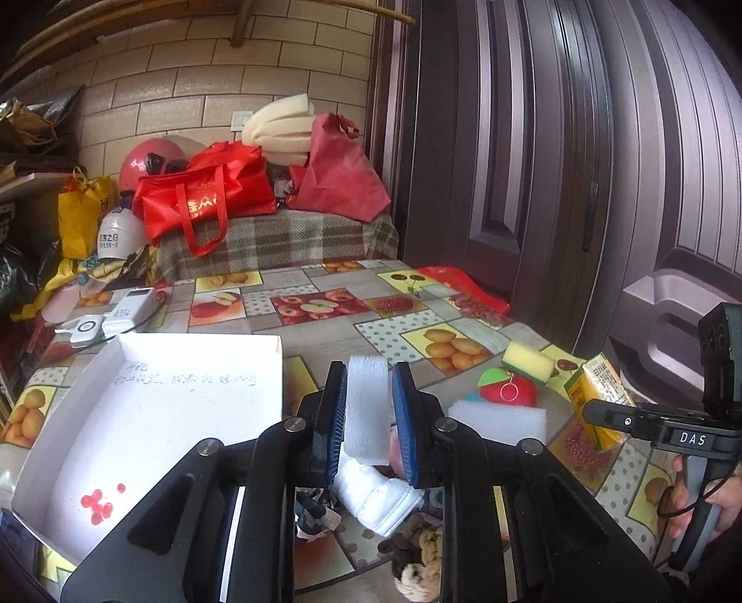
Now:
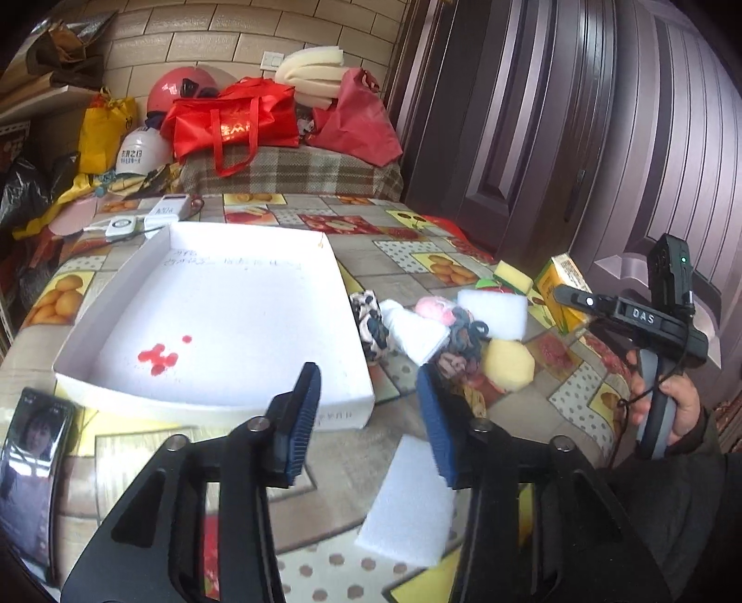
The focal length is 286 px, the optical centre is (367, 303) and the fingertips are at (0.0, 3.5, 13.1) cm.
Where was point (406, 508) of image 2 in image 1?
out of view
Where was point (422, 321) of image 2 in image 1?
[382, 486]
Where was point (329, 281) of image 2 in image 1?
[274, 408]
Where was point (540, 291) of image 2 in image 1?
[568, 395]
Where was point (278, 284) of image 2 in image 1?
[224, 409]
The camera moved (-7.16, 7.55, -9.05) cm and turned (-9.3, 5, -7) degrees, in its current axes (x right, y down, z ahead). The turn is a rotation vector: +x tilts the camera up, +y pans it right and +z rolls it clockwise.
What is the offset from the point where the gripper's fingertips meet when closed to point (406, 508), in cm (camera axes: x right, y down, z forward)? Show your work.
Same point in image 1: out of view, so can't triangulate
Depth ≈ 14.3 cm
Right of the camera ≈ 2.5 cm
Down from the camera ≈ 12.7 cm
Offset = (right, down, depth) - fingertips = (2.5, 12.7, 14.3) - (0.0, 3.5, 13.1) = (2.5, 9.2, 1.2) cm
Between the fingers? no
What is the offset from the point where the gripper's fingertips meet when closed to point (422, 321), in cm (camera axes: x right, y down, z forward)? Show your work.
Same point in image 1: (382, 486)
Lens distortion: too large to triangulate
Depth ≈ 26.9 cm
Right of the camera = (x - centre x) · depth / focal length = (422 - 367) · 26.9 / 286 = 5.2 cm
Down from the camera = (y - centre y) · depth / focal length = (321 - 303) · 26.9 / 286 = 1.7 cm
Offset = (right, down, depth) - fingertips = (5.2, 1.7, 26.9) - (0.0, 3.5, 13.1) = (5.2, -1.8, 13.8) cm
Between the fingers? no
